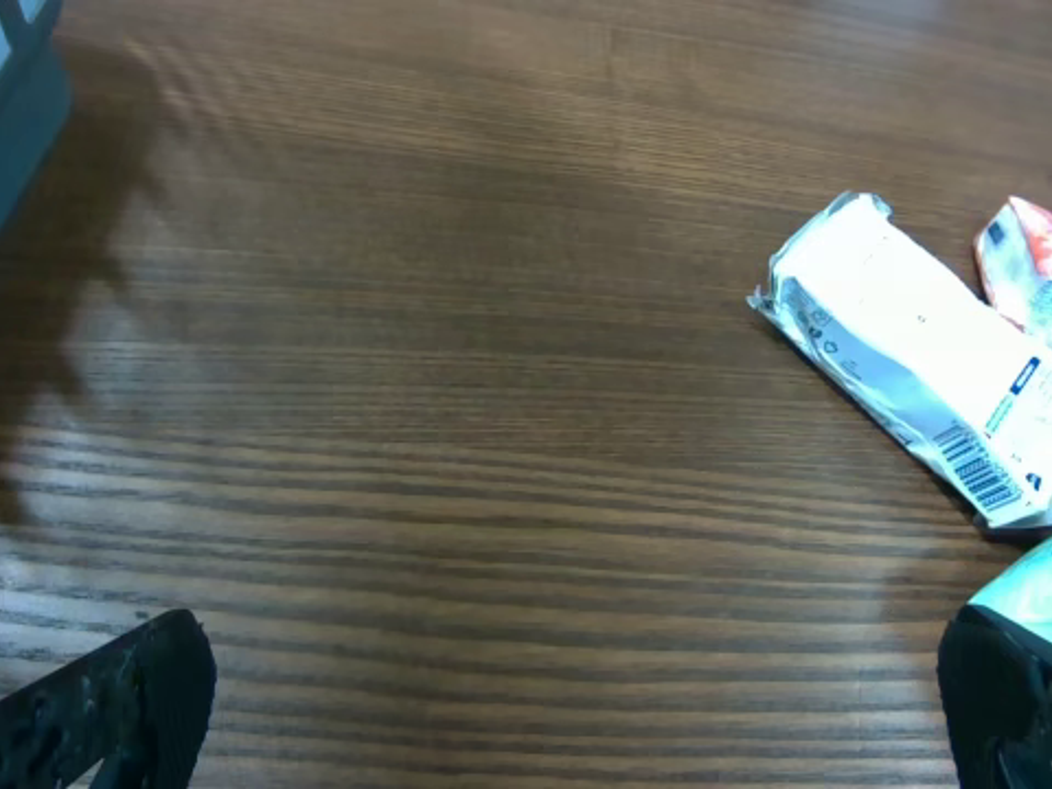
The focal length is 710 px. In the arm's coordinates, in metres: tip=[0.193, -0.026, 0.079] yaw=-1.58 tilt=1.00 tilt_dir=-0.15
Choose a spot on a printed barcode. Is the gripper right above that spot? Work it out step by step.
Printed barcode: pixel (974, 465)
Where the gripper would land: (491, 721)
Gap right in the image ≈ 0.151 m
Gap up in the image ≈ 0.078 m
Image right, in the arm's axes = (cos(yaw), sin(yaw)) = (cos(-1.58), sin(-1.58)) = (-0.009, -1.000)
Image up, in the arm's axes = (-sin(yaw), cos(yaw)) = (1.000, -0.009)
Move = gap right × image right + gap up × image up = 0.151 × (-0.009, -1.000) + 0.078 × (1.000, -0.009) = (0.077, -0.152) m
New position = tip + move = (0.193, -0.026) + (0.077, -0.152) = (0.270, -0.178) m
Distance to move = √(0.077² + (-0.152)²) = 0.170 m
Lined up (within 0.02 m)? 0.170 ≥ 0.02, so no
